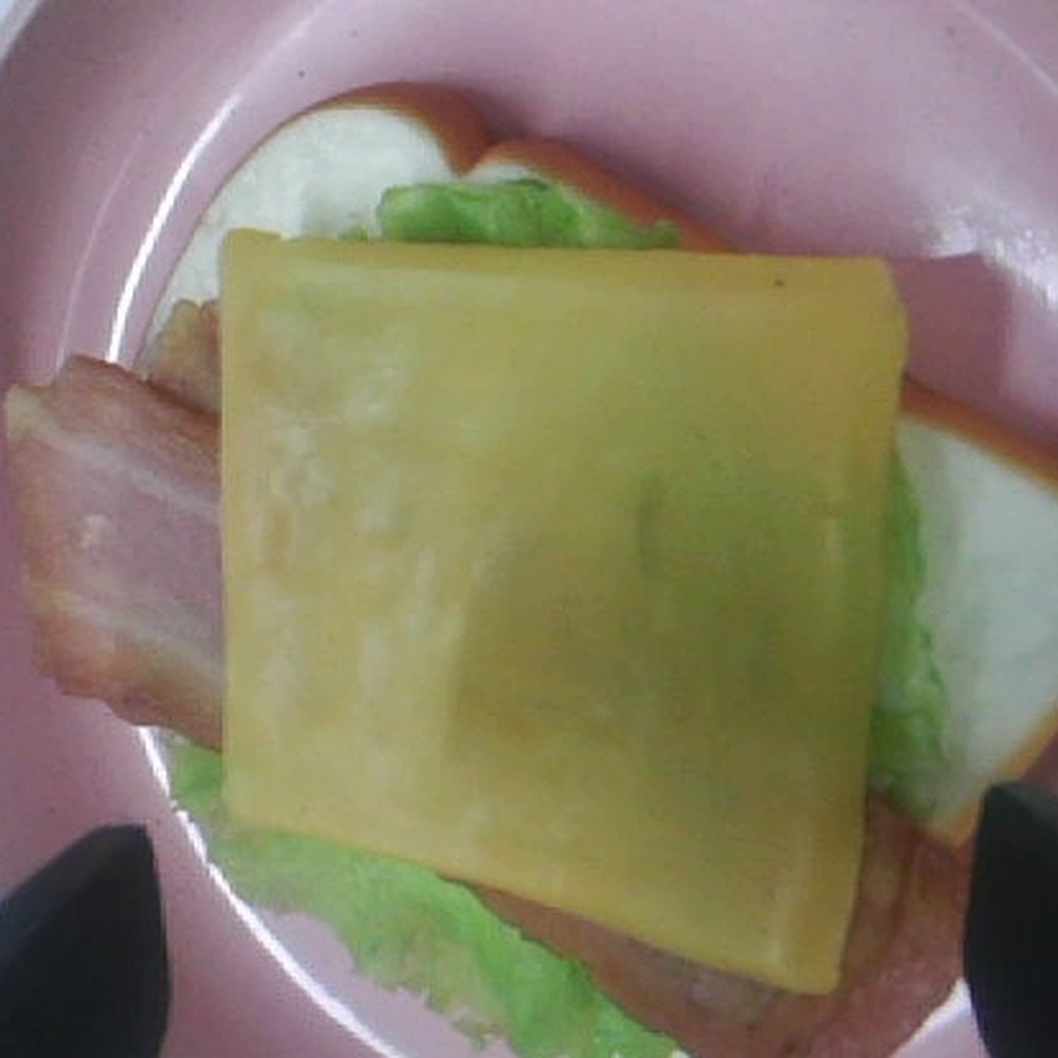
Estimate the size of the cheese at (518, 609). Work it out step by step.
Physical span ≈ 8.0 cm
Opposite edges: (229, 594), (877, 628)
Apparent span = √((877 - 229)² + (628 - 594)²) = 649 px
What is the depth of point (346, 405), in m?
0.151
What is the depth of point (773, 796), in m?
0.137
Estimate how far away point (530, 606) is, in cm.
14.4
